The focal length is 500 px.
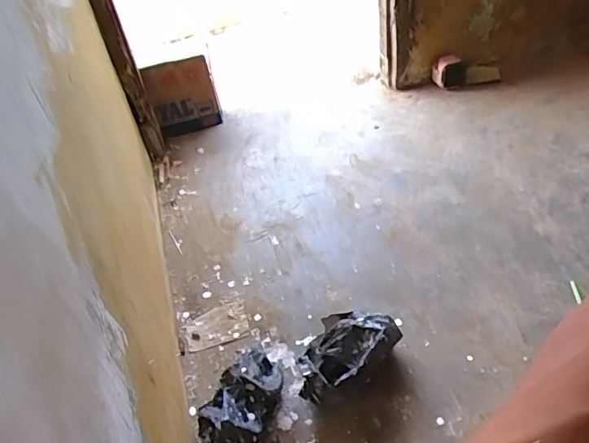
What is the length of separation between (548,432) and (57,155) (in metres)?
0.527

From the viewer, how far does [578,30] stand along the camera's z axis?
164.3 cm

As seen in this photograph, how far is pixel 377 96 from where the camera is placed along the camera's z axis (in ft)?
5.226

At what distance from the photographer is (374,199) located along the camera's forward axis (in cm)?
122.8

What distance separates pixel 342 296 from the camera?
3.335 ft

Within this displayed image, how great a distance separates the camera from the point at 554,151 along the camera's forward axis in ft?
4.229

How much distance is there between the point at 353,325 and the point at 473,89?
3.536 feet

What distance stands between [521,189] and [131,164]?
35.75 inches

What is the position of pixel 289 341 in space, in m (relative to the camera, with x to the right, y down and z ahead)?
(-0.010, 0.230, 0.957)

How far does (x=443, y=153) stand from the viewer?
1.358m

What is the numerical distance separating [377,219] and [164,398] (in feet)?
2.131

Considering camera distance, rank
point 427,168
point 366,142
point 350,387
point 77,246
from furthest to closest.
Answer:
point 366,142 → point 427,168 → point 350,387 → point 77,246

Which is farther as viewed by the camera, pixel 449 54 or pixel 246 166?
pixel 449 54

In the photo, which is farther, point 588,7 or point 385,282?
point 588,7

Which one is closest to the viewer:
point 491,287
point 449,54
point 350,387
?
point 350,387

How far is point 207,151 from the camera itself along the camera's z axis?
144.7 cm

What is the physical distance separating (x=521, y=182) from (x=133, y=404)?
1.012 metres

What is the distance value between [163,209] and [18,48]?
787 millimetres

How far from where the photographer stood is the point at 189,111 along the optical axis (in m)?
1.519

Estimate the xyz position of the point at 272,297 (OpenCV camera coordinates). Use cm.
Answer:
(-4.4, 15.7, 102.8)

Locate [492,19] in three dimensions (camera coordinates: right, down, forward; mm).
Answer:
(637, -650, 1603)

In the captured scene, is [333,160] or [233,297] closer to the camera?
[233,297]

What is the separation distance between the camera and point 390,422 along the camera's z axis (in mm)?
814
